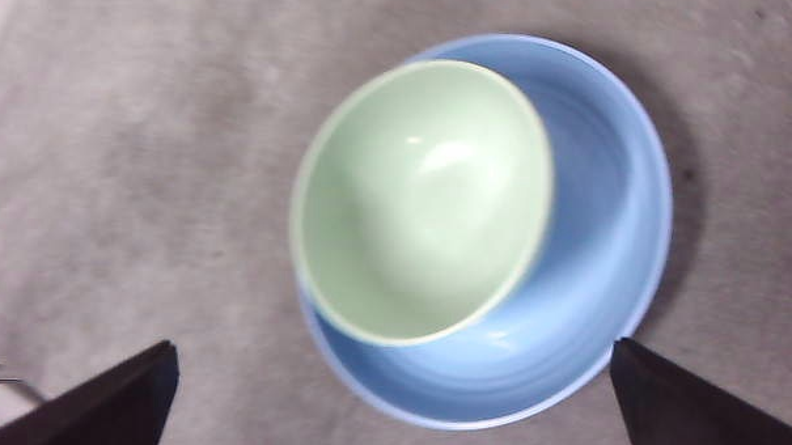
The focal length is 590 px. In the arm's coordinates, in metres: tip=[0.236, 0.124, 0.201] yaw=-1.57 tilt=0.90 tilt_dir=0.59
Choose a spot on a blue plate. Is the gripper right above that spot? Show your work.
Blue plate: pixel (608, 232)
Where the gripper would land: (622, 397)
Error right in the picture ~ 0.004 m
Error up in the picture ~ 0.074 m
Picture right, in the arm's axes = (cos(yaw), sin(yaw)) = (cos(-1.57), sin(-1.57)) = (0.001, -1.000)
Picture up, in the arm's axes = (-sin(yaw), cos(yaw)) = (1.000, 0.001)
Move = error right * picture right + error up * picture up = 0.004 * (0.001, -1.000) + 0.074 * (1.000, 0.001) = (0.074, -0.004) m
Goal = tip + move = (0.236, 0.124) + (0.074, -0.004) = (0.310, 0.120) m
Length of the move = sqrt(0.074**2 + (-0.004)**2) = 0.074 m
Lined up (within 0.02 m)? 0.074 >= 0.02, so no
